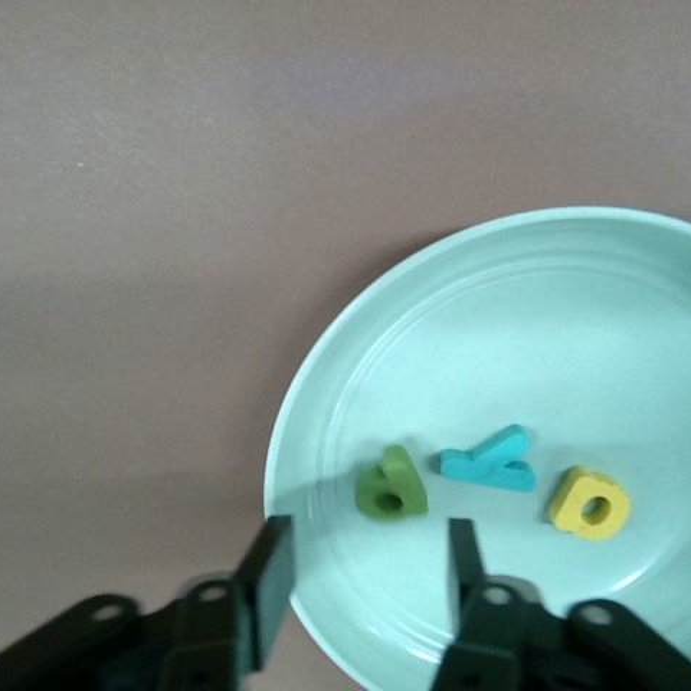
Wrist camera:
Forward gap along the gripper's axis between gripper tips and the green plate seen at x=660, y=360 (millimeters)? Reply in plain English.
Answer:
The along-axis distance from the fingertips to the green plate seen at x=660, y=360 works out to 36 millimeters.
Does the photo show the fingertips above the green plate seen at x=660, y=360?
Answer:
No.
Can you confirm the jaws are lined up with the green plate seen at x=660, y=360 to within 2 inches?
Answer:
No.
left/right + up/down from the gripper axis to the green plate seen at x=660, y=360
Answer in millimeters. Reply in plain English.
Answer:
To center the green plate seen at x=660, y=360 on the tool axis, the gripper moves 99 millimeters to the right and 51 millimeters up.
